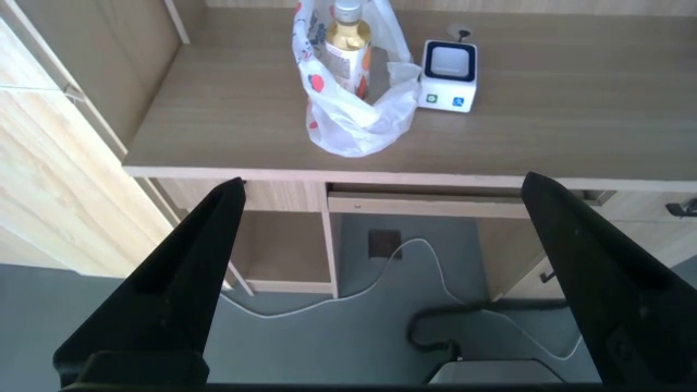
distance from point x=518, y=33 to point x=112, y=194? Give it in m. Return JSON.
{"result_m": 0.904}
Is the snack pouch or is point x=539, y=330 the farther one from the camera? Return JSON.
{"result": null}
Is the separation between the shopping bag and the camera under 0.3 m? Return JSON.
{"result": false}
